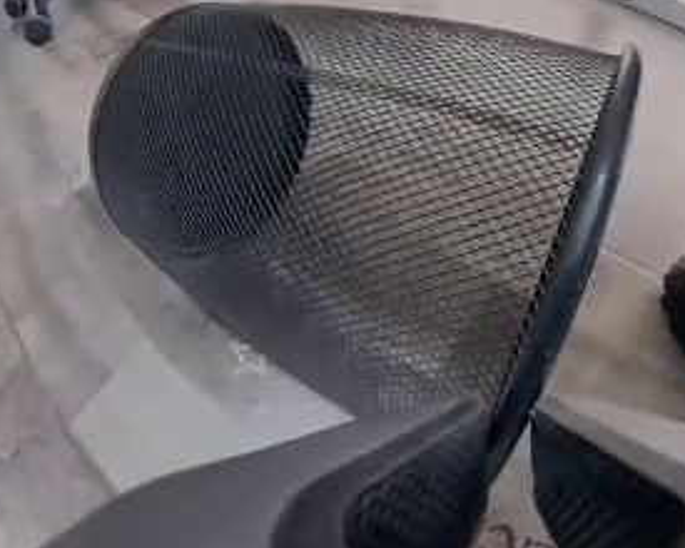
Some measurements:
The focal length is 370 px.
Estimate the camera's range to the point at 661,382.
9.2 inches
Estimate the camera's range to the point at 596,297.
11.3 inches
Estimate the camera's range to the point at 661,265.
11.4 inches
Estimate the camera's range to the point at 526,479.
8.9 inches
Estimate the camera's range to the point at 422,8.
25.5 inches
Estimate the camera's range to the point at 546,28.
23.3 inches
